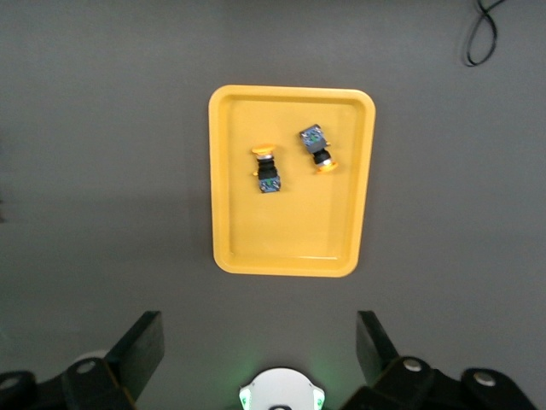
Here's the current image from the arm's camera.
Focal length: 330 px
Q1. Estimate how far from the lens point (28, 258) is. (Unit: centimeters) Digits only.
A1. 66.1

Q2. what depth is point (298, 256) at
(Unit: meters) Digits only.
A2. 0.643

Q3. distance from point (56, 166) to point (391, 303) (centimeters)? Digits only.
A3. 69.6

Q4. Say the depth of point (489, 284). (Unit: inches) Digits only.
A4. 25.6

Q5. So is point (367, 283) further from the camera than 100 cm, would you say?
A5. no

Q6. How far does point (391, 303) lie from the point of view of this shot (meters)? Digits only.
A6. 0.671

